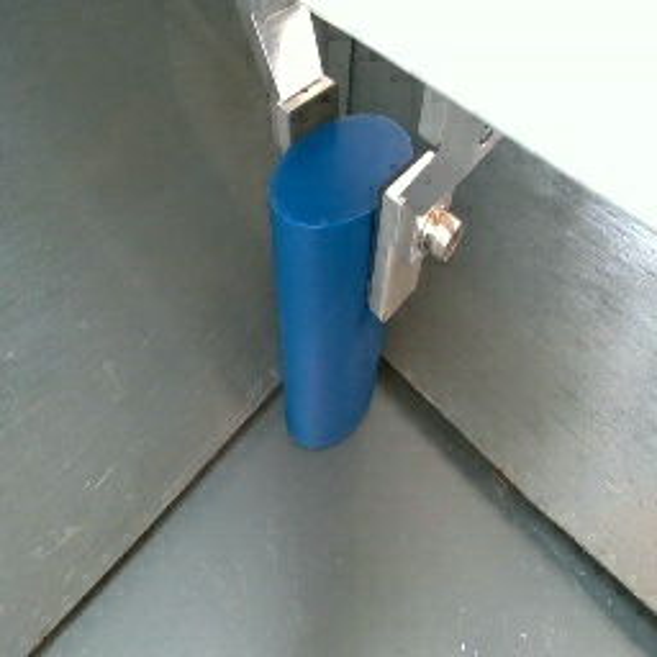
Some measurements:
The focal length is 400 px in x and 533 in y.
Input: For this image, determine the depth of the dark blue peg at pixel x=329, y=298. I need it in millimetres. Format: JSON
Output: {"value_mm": 133}
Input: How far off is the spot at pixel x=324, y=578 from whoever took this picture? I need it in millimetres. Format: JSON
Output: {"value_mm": 163}
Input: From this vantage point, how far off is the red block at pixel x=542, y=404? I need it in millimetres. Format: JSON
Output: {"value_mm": null}
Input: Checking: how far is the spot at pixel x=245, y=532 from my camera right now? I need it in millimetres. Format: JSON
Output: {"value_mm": 170}
